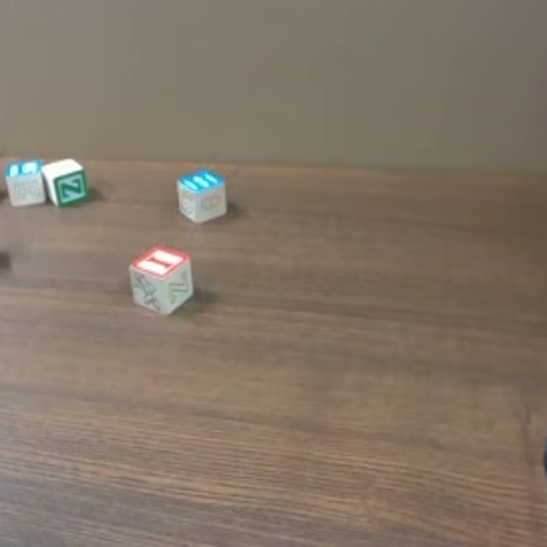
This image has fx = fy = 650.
the pale cube seen at column 161, row 268 width (real) (centimeters) ... 3.9
the pale cube seen at column 161, row 268 camera distance (centimeters) ... 41.9
